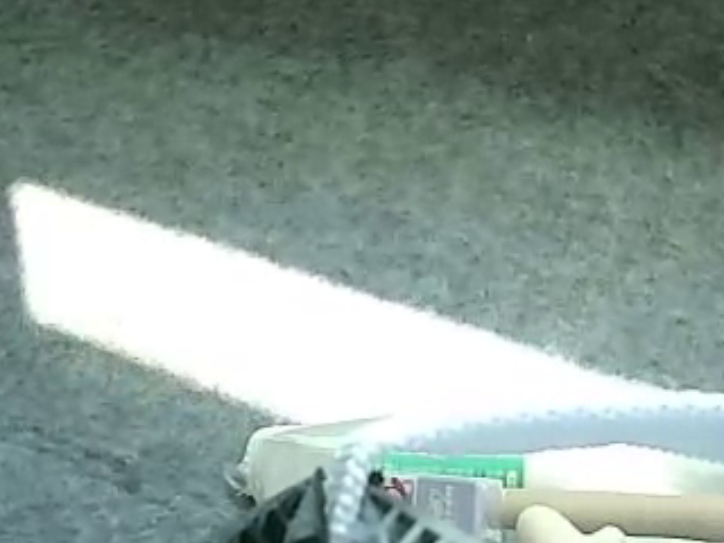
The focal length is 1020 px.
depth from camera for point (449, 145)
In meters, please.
0.386 m
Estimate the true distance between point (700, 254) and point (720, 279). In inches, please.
0.5 in
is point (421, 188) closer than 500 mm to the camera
yep
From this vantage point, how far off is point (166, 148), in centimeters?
37.6 cm
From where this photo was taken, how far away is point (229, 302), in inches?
13.6 in
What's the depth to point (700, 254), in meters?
0.368 m
